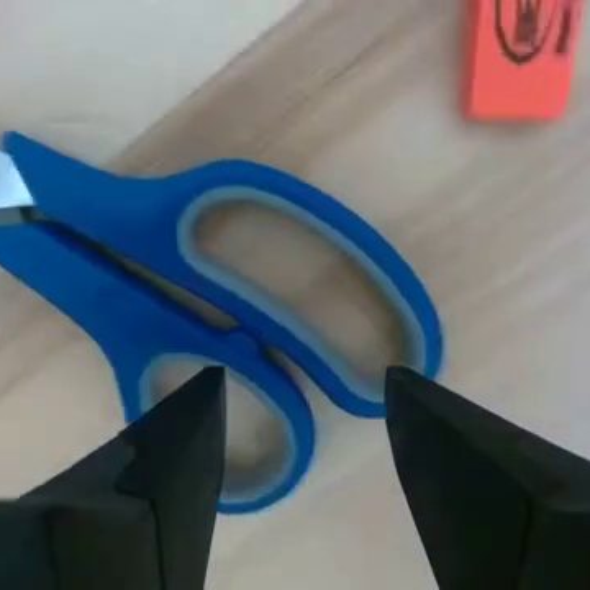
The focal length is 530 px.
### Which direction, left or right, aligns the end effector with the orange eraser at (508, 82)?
right

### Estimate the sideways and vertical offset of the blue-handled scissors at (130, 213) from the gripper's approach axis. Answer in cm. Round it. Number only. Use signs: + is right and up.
(-4, 4)

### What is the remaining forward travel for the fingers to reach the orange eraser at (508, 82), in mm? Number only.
24

